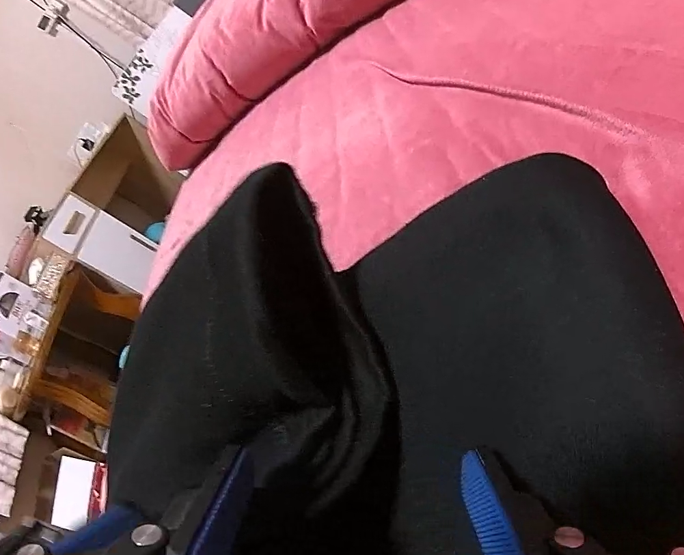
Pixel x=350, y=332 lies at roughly 16.1 centimeters from the camera.
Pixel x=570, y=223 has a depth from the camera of 13.3 centimeters.
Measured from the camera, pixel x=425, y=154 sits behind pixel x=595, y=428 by 17.2 centimeters.
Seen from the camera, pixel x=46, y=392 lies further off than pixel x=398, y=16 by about 57.7 centimeters.
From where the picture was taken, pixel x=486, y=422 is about 12.6 centimeters away.
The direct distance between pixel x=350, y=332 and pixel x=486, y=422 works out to 6.2 centimeters.
